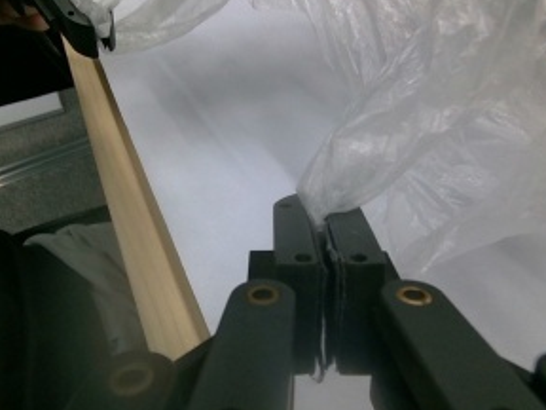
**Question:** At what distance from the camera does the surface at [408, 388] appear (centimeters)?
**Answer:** From the viewpoint of this photo, the surface at [408, 388] is 6.1 centimeters away.

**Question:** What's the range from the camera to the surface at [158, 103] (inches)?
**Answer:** Seen from the camera, the surface at [158, 103] lies at a depth of 11.8 inches.

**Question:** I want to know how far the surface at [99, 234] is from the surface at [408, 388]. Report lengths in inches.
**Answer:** The surface at [99, 234] and the surface at [408, 388] are 14.4 inches apart.

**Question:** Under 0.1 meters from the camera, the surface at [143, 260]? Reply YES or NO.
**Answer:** NO

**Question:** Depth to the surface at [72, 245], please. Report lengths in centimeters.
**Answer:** The distance between the lens and the surface at [72, 245] is 36.6 centimeters.

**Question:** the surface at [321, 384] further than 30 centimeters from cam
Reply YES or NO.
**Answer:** NO

